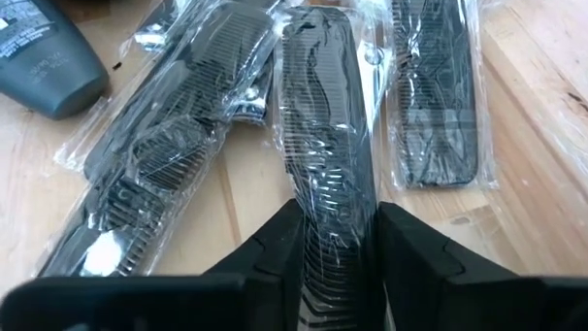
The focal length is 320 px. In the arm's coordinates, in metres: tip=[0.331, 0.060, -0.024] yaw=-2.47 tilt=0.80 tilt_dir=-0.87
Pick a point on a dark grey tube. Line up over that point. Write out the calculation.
Dark grey tube: at (44, 60)
Spot straight below the gripper: (340, 211)
Error right in the picture: about -0.114 m
Error up in the picture: about 0.056 m
Picture right, in the arm's axes = (cos(yaw), sin(yaw)) = (cos(-2.47), sin(-2.47)) = (-0.783, -0.622)
Picture up, in the arm's axes = (-sin(yaw), cos(yaw)) = (0.622, -0.783)
Move = error right * picture right + error up * picture up = -0.114 * (-0.783, -0.622) + 0.056 * (0.622, -0.783) = (0.124, 0.027) m
Goal = tip + move = (0.331, 0.060) + (0.124, 0.027) = (0.455, 0.087) m
Distance to move = sqrt(0.124^2 + 0.027^2) = 0.127 m
Already lined up (within 0.02 m)? 0.127 >= 0.02, so no
